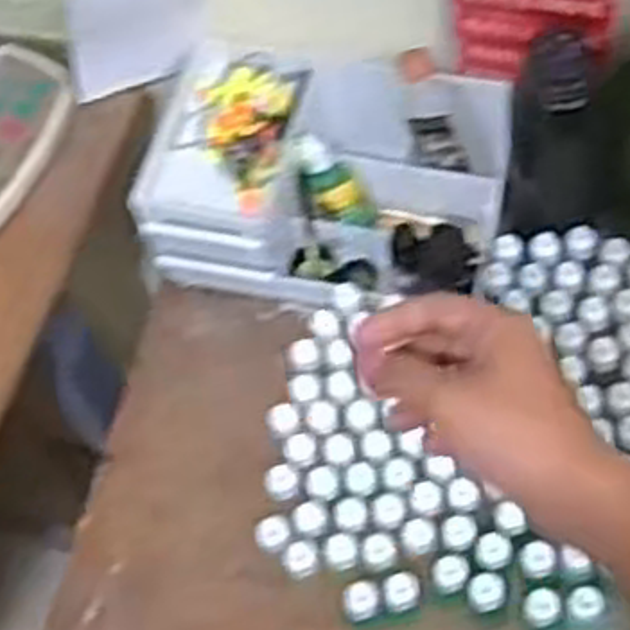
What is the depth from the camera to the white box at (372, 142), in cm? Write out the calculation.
Edges: (135, 183), (503, 183)
True size across the line of sight ≈ 25.3 cm
Apparent size = 503 - 135 = 368 px
Focal length ≈ 1290 px
Distance = focal length × true size / apparent size = 1290 × 25.3 / 368 = 88.7 cm
